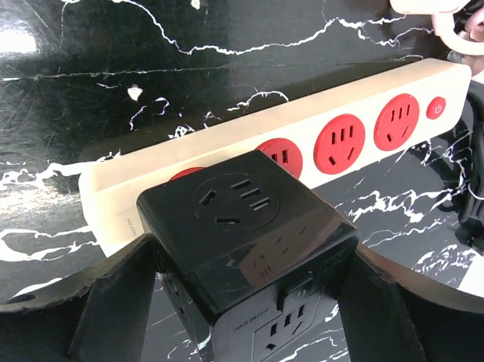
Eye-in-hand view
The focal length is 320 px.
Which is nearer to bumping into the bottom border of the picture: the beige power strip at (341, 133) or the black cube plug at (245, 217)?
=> the black cube plug
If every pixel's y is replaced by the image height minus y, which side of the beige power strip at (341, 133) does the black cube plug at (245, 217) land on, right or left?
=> left
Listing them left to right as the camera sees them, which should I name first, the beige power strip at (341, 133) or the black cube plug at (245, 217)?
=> the black cube plug
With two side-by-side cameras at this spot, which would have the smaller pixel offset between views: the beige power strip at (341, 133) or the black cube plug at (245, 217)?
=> the beige power strip
